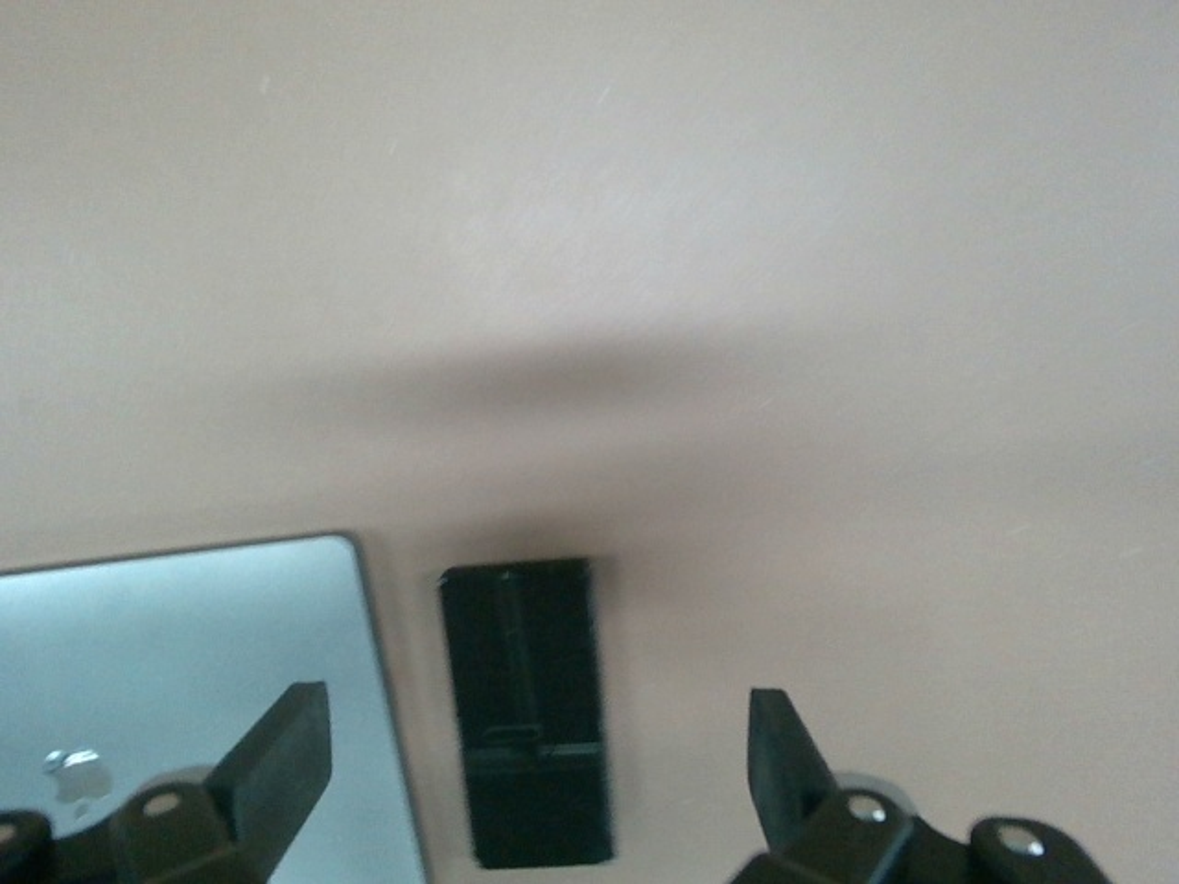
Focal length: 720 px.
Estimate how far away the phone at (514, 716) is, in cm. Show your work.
Real size ≈ 6.9 cm
Opposite edges: (459, 721), (602, 709)
Size in the image = √((602 - 459)² + (721 - 709)²) = 144 px
Depth = focal length · real size / size in the image = 720 · 6.9 / 144 = 34.5 cm
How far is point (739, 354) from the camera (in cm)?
31.4
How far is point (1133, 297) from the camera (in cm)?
31.0
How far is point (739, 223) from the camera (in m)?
0.30
